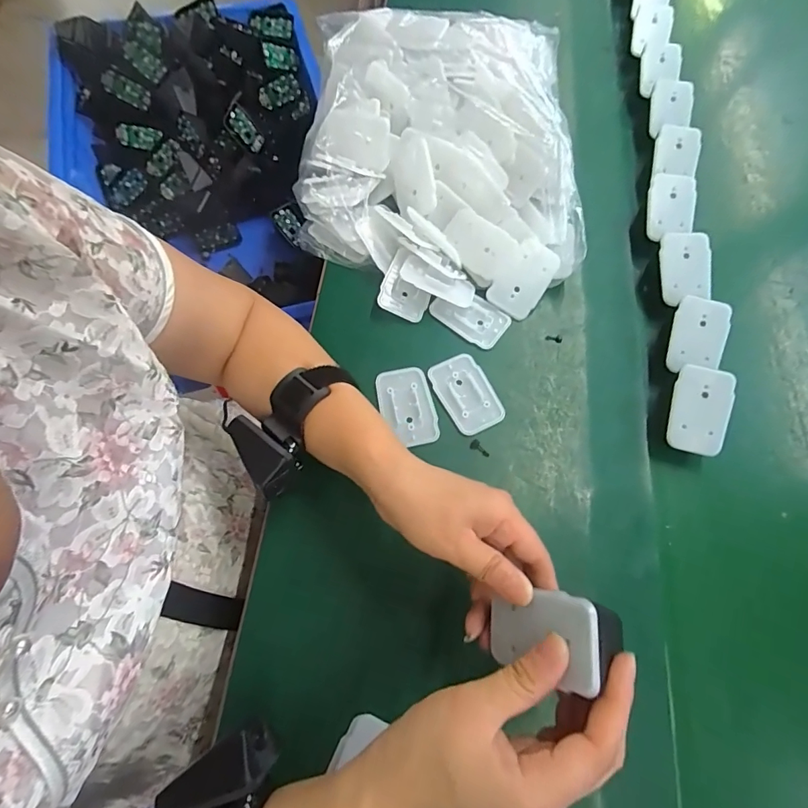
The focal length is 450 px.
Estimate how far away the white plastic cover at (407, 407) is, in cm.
38.1
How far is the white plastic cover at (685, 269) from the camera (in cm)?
42.3
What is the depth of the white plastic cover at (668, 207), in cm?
45.4
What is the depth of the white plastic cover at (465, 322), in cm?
42.2
